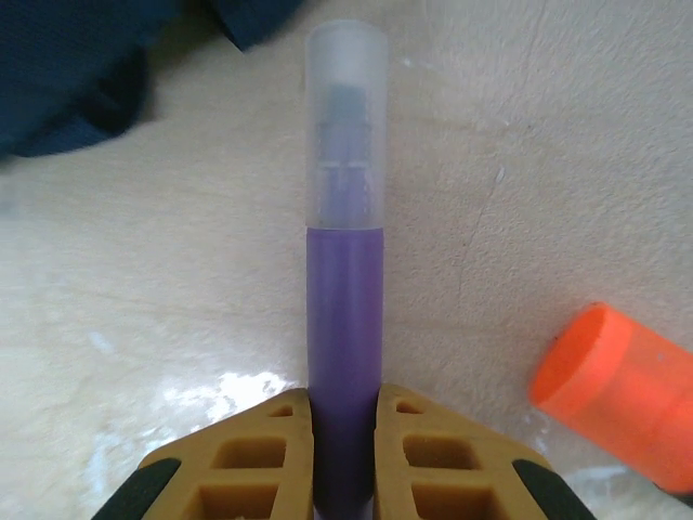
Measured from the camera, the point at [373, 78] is 3.2 inches away.
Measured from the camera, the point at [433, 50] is 3.6 inches away.
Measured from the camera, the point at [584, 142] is 3.6 inches away.
